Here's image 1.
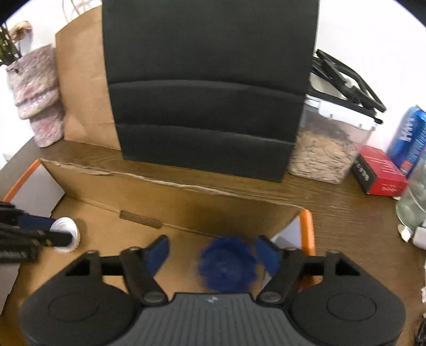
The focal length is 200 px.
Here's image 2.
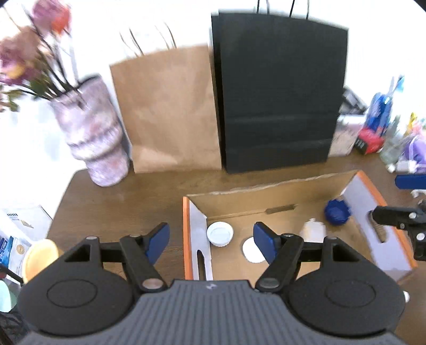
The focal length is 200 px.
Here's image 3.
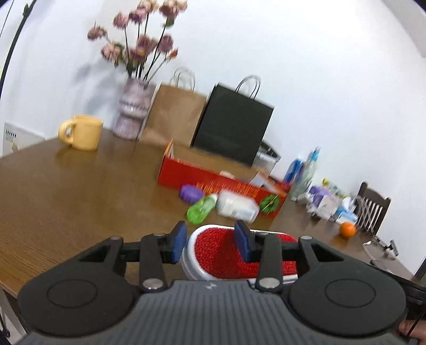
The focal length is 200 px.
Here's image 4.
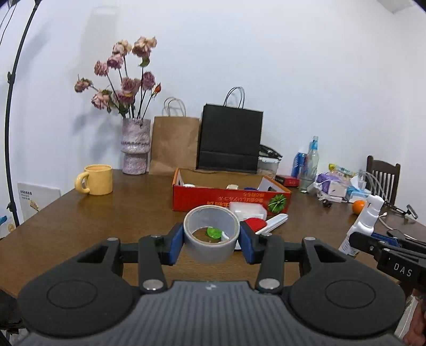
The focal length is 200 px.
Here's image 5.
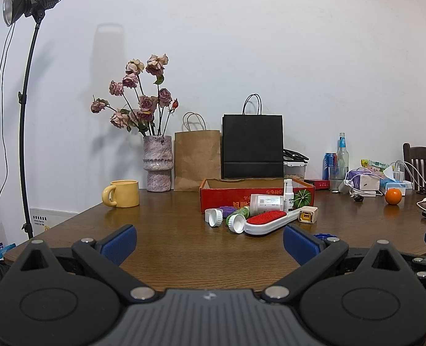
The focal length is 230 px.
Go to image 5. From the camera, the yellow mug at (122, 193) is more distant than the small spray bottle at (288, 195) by 91 mm.
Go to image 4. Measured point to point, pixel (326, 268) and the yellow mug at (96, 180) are 594 mm apart.
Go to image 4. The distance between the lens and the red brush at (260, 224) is 416 mm.
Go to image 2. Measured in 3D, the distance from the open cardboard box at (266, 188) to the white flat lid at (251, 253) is 106 mm.
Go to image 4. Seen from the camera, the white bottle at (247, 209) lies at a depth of 454 mm.
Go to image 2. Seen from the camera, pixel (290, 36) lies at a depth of 249 mm.
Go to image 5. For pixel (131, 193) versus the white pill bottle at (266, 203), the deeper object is pixel (131, 193).
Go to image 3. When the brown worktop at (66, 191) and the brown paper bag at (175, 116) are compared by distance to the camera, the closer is the brown worktop.
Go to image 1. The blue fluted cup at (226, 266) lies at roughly 165 mm from the camera.
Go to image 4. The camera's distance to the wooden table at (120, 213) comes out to 446 mm.
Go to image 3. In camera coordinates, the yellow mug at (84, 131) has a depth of 433 mm.
